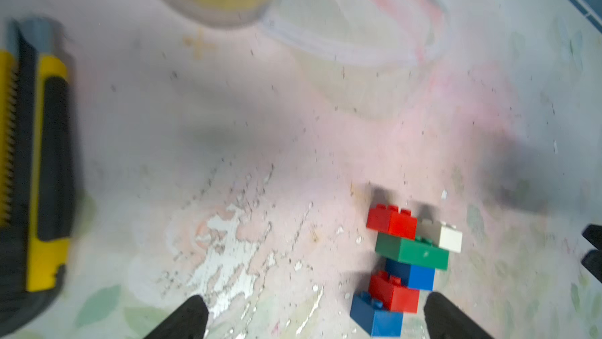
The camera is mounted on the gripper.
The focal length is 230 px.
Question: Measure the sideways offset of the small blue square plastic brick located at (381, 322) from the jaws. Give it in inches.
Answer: 2.2 in to the right, roughly.

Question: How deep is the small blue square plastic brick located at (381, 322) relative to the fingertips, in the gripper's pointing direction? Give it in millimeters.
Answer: 53 mm ahead.

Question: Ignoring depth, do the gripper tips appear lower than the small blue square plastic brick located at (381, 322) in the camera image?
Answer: No.

